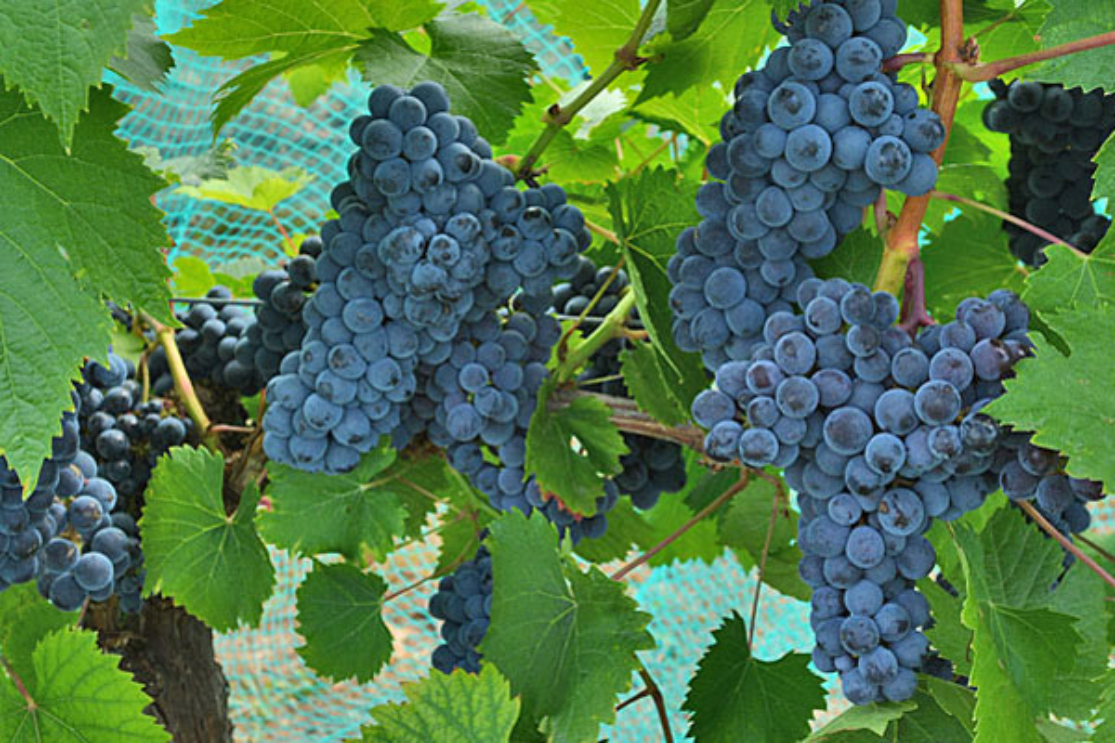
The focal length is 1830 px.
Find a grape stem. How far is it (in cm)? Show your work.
Pixel: (762, 565)
Endpoints: (747, 647), (779, 487)
Size in the image = sqrt((779 - 747)^2 + (647 - 487)^2) = 163 px
Physical size ≈ 7.1 cm
Distance from the camera = focal length * physical size / size in the image = 1830 * 7.1 / 163 = 79.7 cm
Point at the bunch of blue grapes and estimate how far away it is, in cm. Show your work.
Pixel: (879, 457)
Endpoints: (876, 294), (883, 699)
Size in the image = sqrt((883 - 876)^2 + (699 - 294)^2) = 405 px
Physical size ≈ 14.7 cm
Distance from the camera = focal length * physical size / size in the image = 1830 * 14.7 / 405 = 66.4 cm
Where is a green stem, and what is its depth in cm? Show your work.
Pixel: (183, 381)
Endpoints: (145, 312), (214, 450)
Size in the image = sqrt((214 - 145)^2 + (450 - 312)^2) = 154 px
Physical size ≈ 7.6 cm
Distance from the camera = focal length * physical size / size in the image = 1830 * 7.6 / 154 = 90.3 cm
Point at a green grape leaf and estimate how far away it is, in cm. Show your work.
Pixel: (651, 253)
Endpoints: (643, 171), (686, 407)
Size in the image = sqrt((686 - 643)^2 + (407 - 171)^2) = 240 px
Physical size ≈ 10.5 cm
Distance from the camera = focal length * physical size / size in the image = 1830 * 10.5 / 240 = 80.1 cm
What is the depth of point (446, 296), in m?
0.764
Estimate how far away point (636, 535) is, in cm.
101.4
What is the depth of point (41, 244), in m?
0.677
